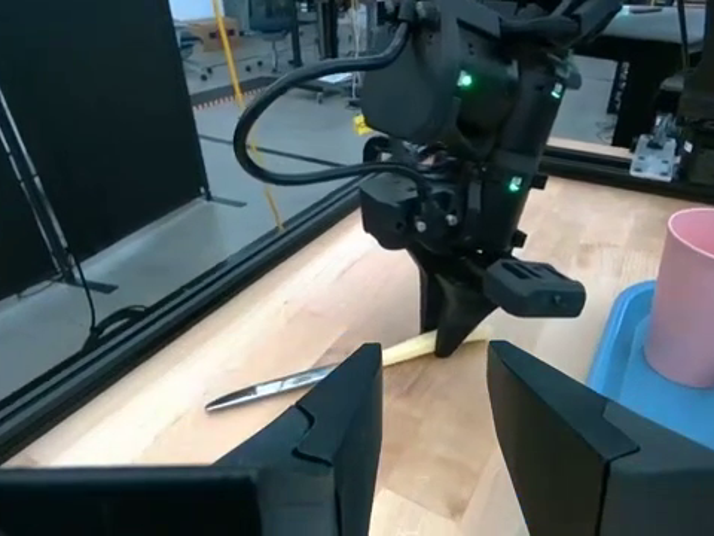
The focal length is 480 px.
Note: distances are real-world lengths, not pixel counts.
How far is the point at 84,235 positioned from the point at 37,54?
0.72 meters

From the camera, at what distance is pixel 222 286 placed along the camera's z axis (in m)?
0.45

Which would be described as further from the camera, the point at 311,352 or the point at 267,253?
the point at 267,253

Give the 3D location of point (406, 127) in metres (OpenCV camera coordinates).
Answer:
(0.027, -0.074, 0.253)

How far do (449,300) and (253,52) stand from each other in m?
5.57

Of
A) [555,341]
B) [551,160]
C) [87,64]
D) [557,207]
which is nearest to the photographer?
[555,341]

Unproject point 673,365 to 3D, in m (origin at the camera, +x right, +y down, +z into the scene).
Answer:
(0.231, 0.071, 0.335)

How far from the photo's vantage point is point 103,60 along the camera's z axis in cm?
210.4

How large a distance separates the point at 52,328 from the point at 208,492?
2.10 metres

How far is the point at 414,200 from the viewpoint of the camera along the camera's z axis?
0.28 meters

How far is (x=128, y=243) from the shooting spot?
2386mm

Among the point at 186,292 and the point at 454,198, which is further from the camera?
the point at 186,292

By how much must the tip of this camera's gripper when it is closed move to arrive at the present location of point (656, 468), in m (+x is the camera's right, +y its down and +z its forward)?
(0.017, 0.003, -0.056)

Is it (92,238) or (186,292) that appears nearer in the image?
(186,292)

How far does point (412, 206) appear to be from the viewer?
0.930 feet

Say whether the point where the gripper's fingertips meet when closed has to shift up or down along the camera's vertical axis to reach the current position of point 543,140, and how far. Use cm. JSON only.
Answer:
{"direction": "up", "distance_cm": 9.6}

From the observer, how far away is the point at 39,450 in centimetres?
31.9

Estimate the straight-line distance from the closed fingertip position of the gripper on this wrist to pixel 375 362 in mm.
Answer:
20

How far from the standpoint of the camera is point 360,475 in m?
0.08

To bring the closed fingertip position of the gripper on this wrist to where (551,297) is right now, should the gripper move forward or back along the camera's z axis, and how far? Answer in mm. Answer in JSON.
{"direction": "forward", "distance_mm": 165}

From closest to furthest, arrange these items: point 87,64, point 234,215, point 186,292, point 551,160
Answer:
point 186,292 < point 551,160 < point 87,64 < point 234,215

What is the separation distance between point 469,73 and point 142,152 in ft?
7.92

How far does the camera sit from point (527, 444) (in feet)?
0.27

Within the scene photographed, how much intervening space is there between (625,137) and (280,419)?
118.2cm

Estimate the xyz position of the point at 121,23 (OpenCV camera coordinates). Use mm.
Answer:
(-1015, -1058, 2142)

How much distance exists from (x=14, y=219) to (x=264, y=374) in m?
1.99

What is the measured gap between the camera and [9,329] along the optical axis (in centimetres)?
182.7
